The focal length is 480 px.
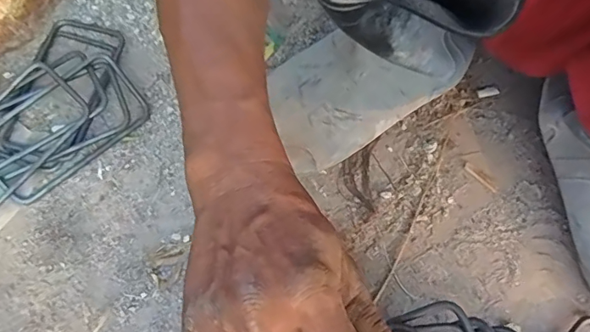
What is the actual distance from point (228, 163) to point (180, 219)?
205mm

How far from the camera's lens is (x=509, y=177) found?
0.457 metres

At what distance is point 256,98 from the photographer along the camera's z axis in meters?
0.246

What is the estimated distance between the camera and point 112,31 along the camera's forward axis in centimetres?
49.3

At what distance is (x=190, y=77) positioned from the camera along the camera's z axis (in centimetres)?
25.5

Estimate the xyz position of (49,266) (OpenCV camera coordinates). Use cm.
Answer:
(-20.7, 8.4, 39.9)

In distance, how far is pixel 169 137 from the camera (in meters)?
0.455

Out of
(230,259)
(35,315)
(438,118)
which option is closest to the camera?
(230,259)

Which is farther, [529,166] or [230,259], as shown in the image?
[529,166]

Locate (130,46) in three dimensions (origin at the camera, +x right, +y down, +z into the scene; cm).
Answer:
(-16.6, -12.0, 49.0)

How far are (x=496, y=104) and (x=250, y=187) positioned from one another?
0.344 m

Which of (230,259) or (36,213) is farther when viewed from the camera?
(36,213)

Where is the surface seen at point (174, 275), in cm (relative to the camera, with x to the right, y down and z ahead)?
(-10.1, 9.1, 39.7)

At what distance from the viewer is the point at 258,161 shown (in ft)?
0.753

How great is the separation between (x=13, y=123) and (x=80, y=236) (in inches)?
4.89

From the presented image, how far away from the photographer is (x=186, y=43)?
26.2cm

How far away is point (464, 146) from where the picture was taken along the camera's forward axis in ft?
1.528

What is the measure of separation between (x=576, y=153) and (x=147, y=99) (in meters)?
0.384

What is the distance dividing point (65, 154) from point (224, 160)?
0.263 metres

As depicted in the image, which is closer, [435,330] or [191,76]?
[191,76]

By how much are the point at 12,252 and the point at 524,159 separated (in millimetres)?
467

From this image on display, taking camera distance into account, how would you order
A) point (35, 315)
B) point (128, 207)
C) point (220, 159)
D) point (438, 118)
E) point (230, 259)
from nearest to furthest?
point (230, 259), point (220, 159), point (35, 315), point (128, 207), point (438, 118)

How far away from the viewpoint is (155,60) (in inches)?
19.07
